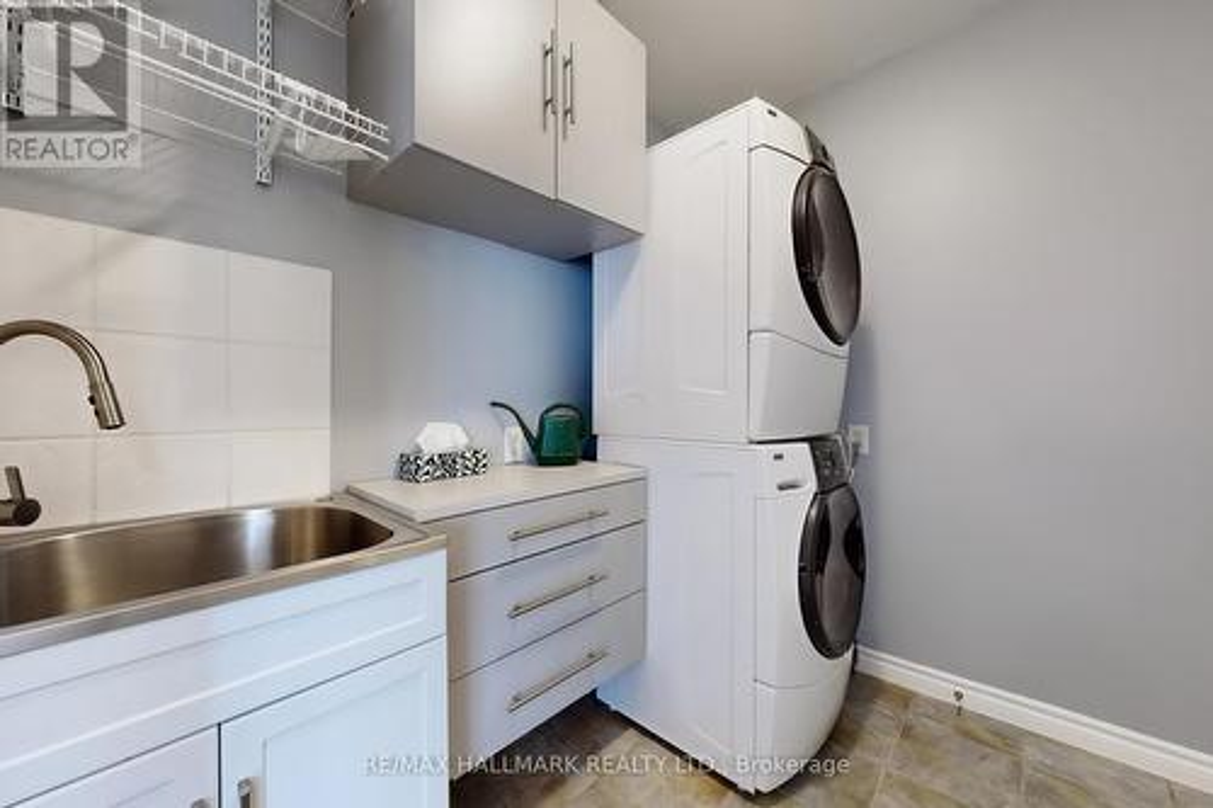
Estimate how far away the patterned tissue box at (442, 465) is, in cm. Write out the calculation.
Endpoints: (395, 469), (489, 463)
True size ≈ 28.5 cm
Size in pixels = √((489 - 395)² + (469 - 463)²) = 94 px
Focal length ≈ 470 px
Distance = focal length × true size / size in pixels = 470 × 28.5 / 94 = 142.5 cm
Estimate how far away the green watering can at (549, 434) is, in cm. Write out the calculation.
Endpoints: (490, 406), (580, 408)
True size ≈ 31.4 cm
Size in pixels = √((580 - 490)² + (408 - 406)²) = 90 px
Distance = focal length × true size / size in pixels = 470 × 31.4 / 90 = 164.0 cm
